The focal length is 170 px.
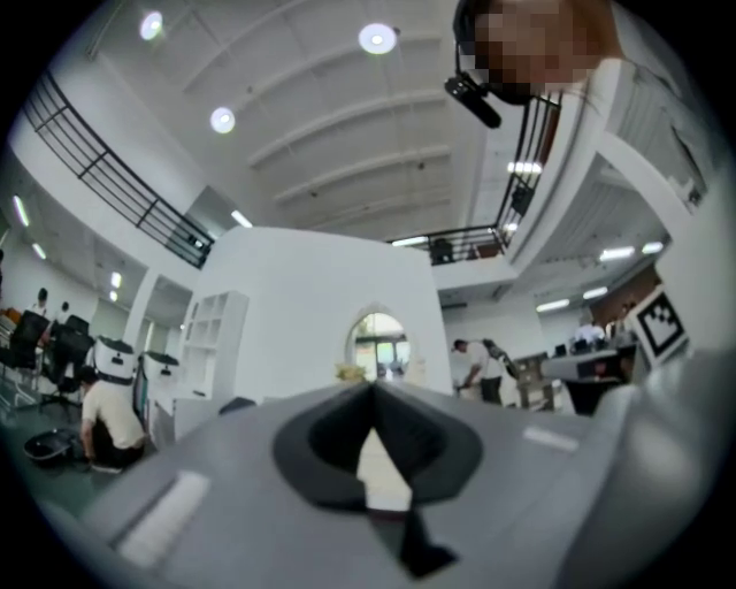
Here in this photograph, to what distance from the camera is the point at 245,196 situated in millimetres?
3746

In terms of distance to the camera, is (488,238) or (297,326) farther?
(488,238)

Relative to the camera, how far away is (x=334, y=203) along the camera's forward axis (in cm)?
518.7

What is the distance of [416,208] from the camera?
5.399 meters

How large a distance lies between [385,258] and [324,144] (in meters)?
4.374

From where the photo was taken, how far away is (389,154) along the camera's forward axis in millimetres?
3976

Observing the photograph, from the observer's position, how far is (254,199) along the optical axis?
4.068 meters

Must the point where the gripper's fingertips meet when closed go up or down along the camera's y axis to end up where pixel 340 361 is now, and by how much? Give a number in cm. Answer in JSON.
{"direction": "down", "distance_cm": 41.2}

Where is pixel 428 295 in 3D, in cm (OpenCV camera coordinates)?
(43.8, -0.4, 125.4)

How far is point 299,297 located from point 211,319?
112.2 centimetres

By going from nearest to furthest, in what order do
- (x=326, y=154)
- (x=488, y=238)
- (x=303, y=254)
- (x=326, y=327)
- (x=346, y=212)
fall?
1. (x=326, y=327)
2. (x=303, y=254)
3. (x=488, y=238)
4. (x=326, y=154)
5. (x=346, y=212)

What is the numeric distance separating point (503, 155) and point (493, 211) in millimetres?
2101

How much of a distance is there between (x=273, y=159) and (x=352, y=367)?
221.36 inches

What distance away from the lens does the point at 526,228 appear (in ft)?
6.293

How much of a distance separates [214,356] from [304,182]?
5.169m

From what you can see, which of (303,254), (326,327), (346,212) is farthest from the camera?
(346,212)

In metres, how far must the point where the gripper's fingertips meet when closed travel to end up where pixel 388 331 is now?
1.157

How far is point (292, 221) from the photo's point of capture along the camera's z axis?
564.9 centimetres

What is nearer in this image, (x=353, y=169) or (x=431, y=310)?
(x=431, y=310)

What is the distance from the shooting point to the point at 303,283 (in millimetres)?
1630

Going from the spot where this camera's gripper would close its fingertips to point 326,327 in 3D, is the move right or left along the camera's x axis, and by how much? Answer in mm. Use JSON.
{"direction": "left", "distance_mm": 361}

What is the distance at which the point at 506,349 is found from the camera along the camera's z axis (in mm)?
3157

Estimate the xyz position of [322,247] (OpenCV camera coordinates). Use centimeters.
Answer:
(-50.3, -51.0, 177.1)

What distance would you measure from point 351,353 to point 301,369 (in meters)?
0.440

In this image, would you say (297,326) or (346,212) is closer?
(297,326)

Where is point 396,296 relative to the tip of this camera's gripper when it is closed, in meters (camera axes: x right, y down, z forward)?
(0.194, -0.049, 1.203)

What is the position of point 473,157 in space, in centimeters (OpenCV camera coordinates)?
(237.0, -318.7, 298.1)
